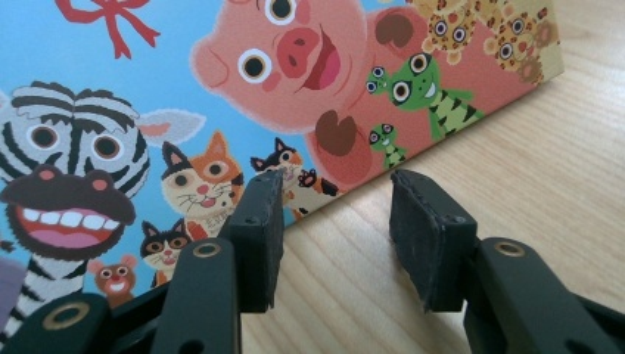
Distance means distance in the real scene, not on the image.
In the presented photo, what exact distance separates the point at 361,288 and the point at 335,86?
6.3cm

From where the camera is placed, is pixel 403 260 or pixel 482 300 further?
pixel 403 260

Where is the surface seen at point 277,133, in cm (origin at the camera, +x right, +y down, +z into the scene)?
(-1.0, -1.2, 9.2)

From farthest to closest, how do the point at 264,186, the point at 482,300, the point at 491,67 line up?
1. the point at 491,67
2. the point at 264,186
3. the point at 482,300

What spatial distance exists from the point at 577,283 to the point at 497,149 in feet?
0.16

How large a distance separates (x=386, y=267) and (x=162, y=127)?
3.11 inches

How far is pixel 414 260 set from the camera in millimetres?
75

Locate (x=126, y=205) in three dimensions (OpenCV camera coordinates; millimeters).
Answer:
(-50, 8, 86)

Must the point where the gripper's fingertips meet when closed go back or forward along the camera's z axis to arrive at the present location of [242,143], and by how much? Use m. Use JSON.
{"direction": "back", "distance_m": 0.022}

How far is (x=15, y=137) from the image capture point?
0.08 m

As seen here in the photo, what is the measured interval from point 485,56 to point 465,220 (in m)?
0.07

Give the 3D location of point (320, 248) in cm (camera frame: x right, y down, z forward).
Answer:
(0.3, 2.5, 11.0)

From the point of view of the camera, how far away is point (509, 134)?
4.69 inches

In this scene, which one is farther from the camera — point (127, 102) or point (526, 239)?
point (526, 239)

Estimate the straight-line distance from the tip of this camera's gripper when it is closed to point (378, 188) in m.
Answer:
0.01

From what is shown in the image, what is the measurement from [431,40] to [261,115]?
57mm

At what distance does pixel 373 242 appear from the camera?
0.356ft

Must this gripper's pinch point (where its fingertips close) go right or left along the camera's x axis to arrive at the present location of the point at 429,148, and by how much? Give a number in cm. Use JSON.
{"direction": "right", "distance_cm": 3.6}

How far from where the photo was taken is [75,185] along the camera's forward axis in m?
0.08

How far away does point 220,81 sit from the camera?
85mm

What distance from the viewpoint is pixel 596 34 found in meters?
0.14

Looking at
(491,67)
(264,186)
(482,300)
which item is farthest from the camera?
(491,67)

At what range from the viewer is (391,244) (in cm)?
10.7

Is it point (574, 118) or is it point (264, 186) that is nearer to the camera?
point (264, 186)

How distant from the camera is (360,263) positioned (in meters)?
0.11

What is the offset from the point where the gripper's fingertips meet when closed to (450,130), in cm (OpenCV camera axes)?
(4.3, -2.4, 0.8)

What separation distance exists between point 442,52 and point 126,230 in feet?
0.35
